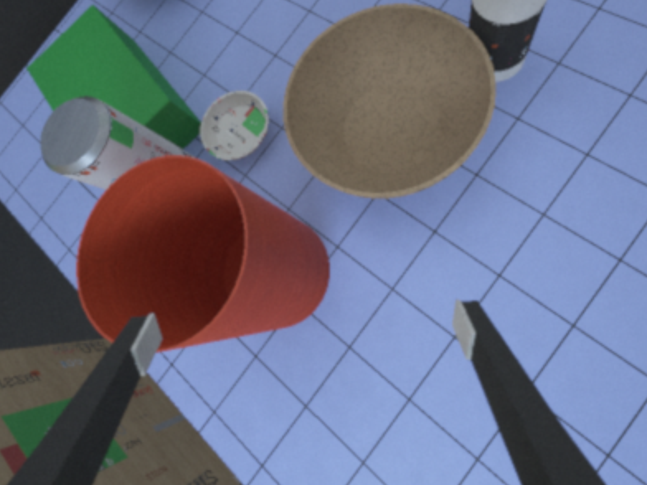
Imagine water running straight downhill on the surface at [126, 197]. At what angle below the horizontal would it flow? 90 deg
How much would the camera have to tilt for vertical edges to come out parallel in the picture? 72 deg
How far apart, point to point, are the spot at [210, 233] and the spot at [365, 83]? 7.1 inches
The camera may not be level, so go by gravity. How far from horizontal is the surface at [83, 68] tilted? 0 deg
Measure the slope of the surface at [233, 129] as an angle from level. 0 deg
